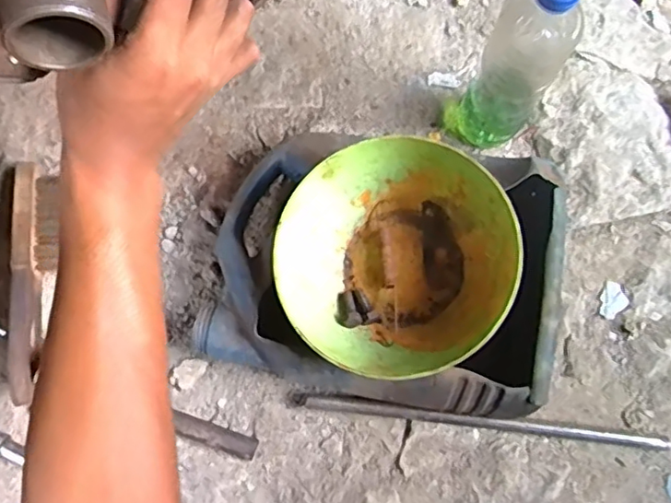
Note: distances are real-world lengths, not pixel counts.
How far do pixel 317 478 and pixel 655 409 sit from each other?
1.032 ft

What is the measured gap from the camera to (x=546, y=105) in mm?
615

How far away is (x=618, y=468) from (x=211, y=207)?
1.481 ft

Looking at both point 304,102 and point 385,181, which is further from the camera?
point 304,102

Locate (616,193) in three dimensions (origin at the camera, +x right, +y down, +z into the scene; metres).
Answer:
(0.278, -0.057, 0.590)

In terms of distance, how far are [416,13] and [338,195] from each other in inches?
10.21

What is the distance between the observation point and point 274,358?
1.654 ft

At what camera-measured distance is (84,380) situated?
0.976ft

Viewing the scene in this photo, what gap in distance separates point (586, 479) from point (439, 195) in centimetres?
28.4

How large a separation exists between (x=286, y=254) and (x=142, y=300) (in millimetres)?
176

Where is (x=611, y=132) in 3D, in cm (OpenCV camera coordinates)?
(27.7, -12.0, 59.7)

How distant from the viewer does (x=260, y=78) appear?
2.043 feet

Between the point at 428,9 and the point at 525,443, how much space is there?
1.499 ft

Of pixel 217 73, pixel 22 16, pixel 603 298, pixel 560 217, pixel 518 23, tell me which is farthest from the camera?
pixel 603 298

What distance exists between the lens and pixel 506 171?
20.93 inches

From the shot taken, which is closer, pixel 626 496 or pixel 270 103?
pixel 626 496

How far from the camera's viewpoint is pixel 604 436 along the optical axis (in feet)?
1.74

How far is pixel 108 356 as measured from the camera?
0.30 meters

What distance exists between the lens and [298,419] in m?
0.55

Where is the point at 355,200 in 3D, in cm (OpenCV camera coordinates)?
(1.8, -4.6, 53.2)

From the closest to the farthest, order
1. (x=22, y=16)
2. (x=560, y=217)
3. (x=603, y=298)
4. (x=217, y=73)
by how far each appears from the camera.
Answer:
(x=22, y=16)
(x=217, y=73)
(x=560, y=217)
(x=603, y=298)

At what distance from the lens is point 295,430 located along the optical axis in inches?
21.63

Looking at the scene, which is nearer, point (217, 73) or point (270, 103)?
point (217, 73)
